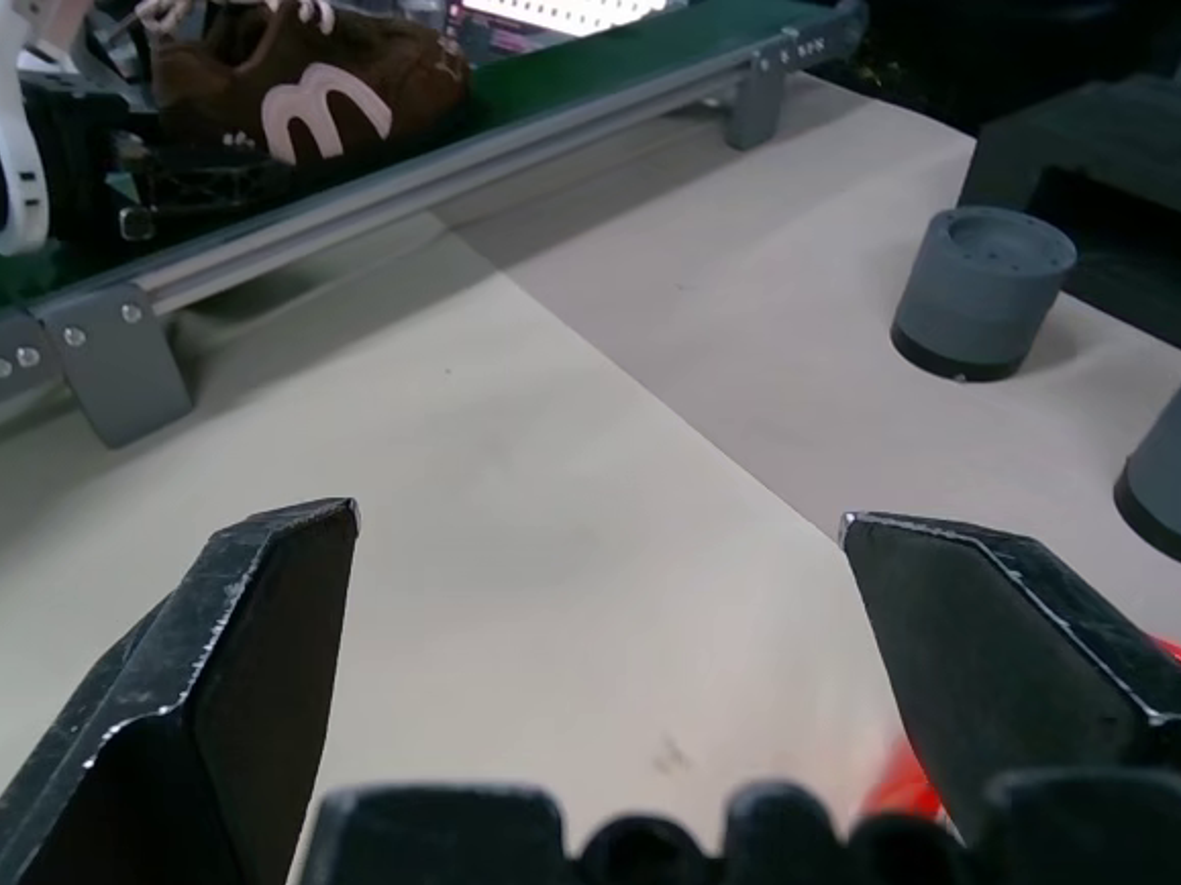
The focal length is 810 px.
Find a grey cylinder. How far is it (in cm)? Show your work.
Pixel: (992, 266)
Edges: (950, 376), (1014, 212)
Size in pixels = √((1014 − 950)² + (376 − 212)²) = 176 px
Physical size ≈ 8.3 cm
Distance = focal length × physical size / size in pixels = 810 × 8.3 / 176 = 38.2 cm
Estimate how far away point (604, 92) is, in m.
0.453
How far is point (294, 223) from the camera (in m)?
0.354
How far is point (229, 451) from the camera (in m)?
0.359
